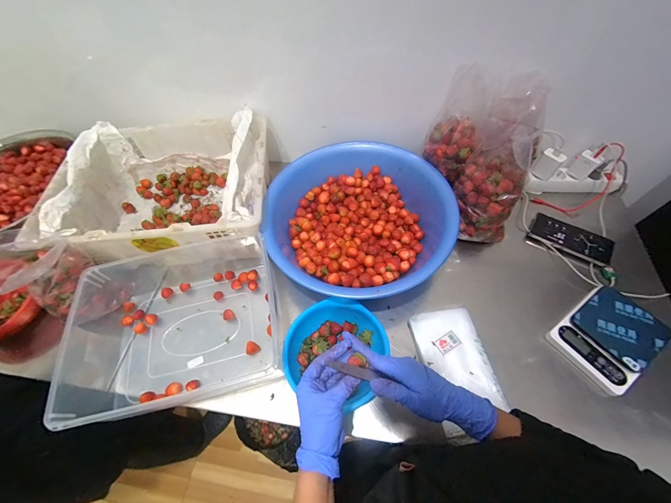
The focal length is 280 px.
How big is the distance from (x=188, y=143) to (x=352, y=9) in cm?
52.1

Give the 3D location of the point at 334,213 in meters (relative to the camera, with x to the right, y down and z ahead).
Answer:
(-0.003, -0.093, 0.697)

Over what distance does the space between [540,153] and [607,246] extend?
0.852 feet

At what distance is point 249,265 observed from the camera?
27.22 inches

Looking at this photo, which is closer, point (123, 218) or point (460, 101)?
point (460, 101)

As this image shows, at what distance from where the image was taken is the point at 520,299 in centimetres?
62.7

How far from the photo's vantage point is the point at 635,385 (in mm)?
497

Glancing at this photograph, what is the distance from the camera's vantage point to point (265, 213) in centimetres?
60.2

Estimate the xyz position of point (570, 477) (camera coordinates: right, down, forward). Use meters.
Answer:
(0.260, 0.250, 0.313)

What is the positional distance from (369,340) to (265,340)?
0.22 m

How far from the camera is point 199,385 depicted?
54.0 centimetres

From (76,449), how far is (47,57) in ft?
4.32

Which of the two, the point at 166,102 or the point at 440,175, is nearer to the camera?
the point at 440,175

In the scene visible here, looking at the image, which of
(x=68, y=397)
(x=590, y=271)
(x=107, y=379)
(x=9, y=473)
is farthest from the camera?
(x=9, y=473)

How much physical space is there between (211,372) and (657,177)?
1169mm

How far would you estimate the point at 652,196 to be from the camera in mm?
778

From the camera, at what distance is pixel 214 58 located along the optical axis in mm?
850

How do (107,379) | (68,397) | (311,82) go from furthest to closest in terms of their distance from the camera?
(311,82) > (107,379) > (68,397)

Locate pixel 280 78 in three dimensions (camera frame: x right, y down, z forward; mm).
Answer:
(-165, -521, 852)

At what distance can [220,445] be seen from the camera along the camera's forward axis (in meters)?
1.11

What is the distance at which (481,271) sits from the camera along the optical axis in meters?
0.66

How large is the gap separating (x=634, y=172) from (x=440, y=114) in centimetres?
52.7

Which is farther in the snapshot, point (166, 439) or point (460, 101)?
point (166, 439)
